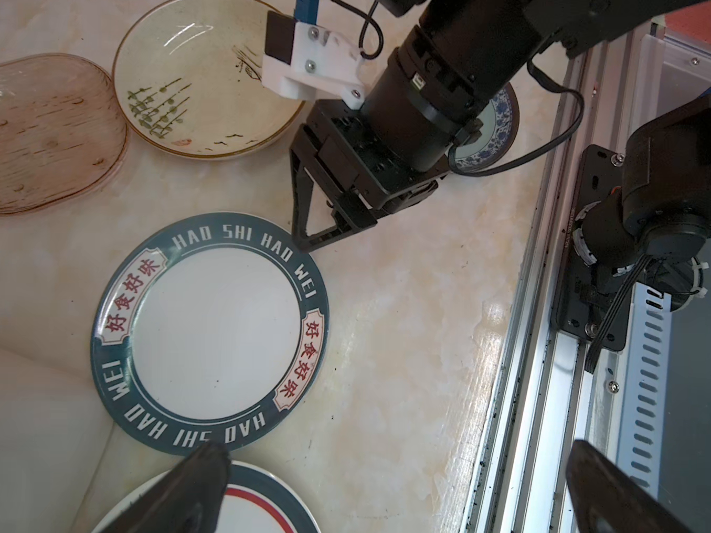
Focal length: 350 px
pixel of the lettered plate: (209, 330)
